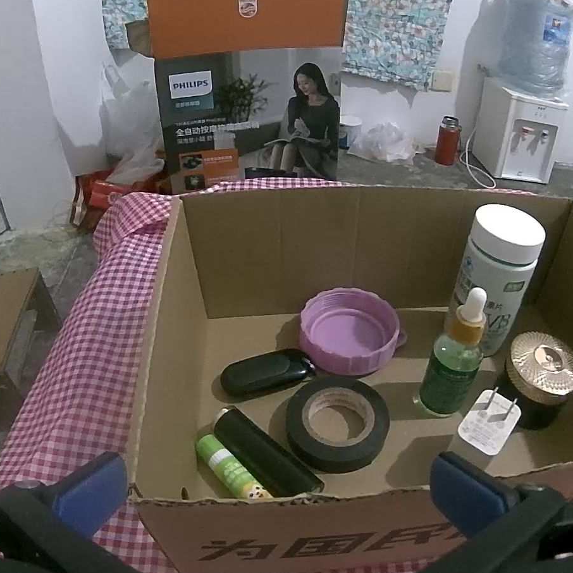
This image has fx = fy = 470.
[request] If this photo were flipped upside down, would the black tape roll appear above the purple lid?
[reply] yes
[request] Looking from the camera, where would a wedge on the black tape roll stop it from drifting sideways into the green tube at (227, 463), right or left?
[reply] left
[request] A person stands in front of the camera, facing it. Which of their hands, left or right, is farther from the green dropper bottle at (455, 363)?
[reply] right
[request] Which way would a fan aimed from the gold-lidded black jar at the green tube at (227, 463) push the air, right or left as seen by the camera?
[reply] left
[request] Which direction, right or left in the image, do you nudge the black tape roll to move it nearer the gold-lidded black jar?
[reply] right
